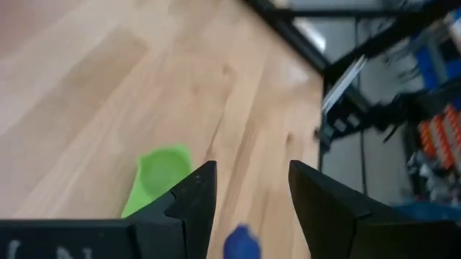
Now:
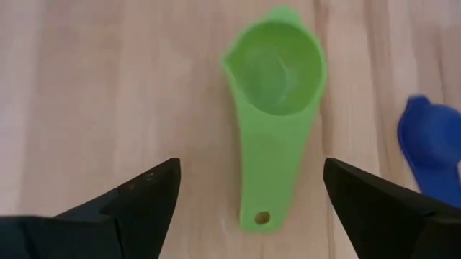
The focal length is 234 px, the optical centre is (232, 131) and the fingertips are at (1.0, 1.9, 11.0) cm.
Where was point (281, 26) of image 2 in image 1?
[177, 155]
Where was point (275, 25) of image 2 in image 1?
[175, 153]
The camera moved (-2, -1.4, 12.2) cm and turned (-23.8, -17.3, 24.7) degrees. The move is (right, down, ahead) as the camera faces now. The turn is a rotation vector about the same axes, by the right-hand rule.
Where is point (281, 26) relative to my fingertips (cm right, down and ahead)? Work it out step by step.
In image 1: (177, 155)
Lens distortion: small
Without the rotation = (177, 155) rotated by (23.8, 17.3, -24.7) degrees = (241, 64)
Disparity in x = 241 - 281 = -40 px
Pixels from centre = 241 - 232 = 9 px
Depth = (focal length * move right - pixels from centre * move ahead) / disparity = (234 * (-2) - 9 * 12.2) / (-40) = (-468 - 109.8) / (-40) = -577.8 / (-40) = 14.4 cm
Right of the camera = (x - centre x) * depth / focal length = (281 - 232) * 14.4 / 234 = 3.0 cm
Down from the camera = (y - centre y) * depth / focal length = (26 - 131) * 14.4 / 234 = -6.5 cm
Offset = (right, down, depth) - fingertips = (3.0, -6.5, 14.4) - (1.0, 1.9, 11.0) = (2.0, -8.4, 3.4) cm
Between the fingers? no
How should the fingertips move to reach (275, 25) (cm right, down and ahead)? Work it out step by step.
In image 1: (175, 153)
Lens distortion: small
Without the rotation = (175, 153) rotated by (23.8, 17.3, -24.7) degrees = (238, 63)
Disparity in y = 63 - 25 = 38 px
Pixels from centre = 63 - 131 = -68 px
Depth = (focal length * move down - pixels from centre * move ahead) / disparity = (234 * (-1.4) - (-68) * 12.2) / 38 = (-327.6 - (-829.6)) / 38 = 502 / 38 = 13.2 cm
Right of the camera = (x - centre x) * depth / focal length = (275 - 232) * 13.2 / 234 = 2.4 cm
Down from the camera = (y - centre y) * depth / focal length = (25 - 131) * 13.2 / 234 = -6.0 cm
Offset = (right, down, depth) - fingertips = (2.4, -6.0, 13.2) - (1.0, 1.9, 11.0) = (1.4, -7.9, 2.2) cm
Between the fingers? no
